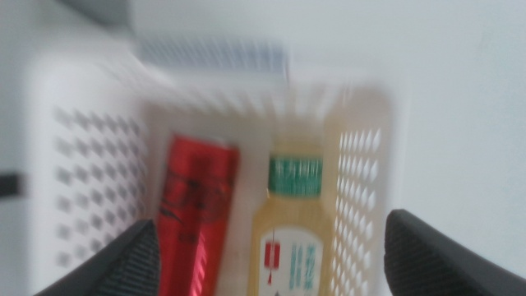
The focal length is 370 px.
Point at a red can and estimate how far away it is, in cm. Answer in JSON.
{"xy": [193, 215], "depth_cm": 26.2}
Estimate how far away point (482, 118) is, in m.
0.308
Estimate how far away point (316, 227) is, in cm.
24.8
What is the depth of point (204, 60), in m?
0.195
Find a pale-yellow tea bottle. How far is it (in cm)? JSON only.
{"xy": [292, 234], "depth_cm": 24.8}
